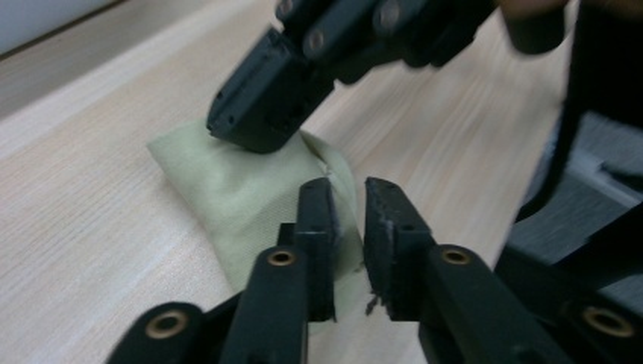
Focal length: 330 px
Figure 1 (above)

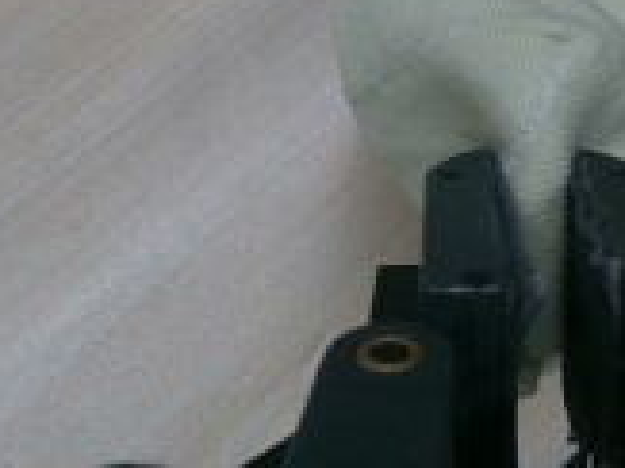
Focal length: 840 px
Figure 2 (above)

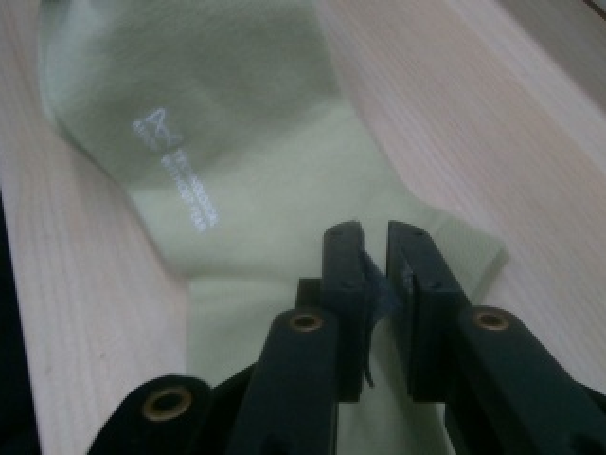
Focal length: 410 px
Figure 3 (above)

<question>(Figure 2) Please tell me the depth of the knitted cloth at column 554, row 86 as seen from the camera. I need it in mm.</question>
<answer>94</answer>
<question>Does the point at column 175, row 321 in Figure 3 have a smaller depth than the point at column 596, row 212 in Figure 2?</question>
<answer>No.</answer>
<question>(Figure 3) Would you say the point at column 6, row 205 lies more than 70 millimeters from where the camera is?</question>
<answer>Yes.</answer>
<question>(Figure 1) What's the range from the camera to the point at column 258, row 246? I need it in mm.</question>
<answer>108</answer>
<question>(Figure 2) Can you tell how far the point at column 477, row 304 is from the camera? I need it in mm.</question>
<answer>70</answer>
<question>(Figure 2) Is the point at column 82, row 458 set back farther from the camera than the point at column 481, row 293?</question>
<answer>Yes.</answer>
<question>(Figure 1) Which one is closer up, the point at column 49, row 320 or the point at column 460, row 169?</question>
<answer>point at column 49, row 320</answer>
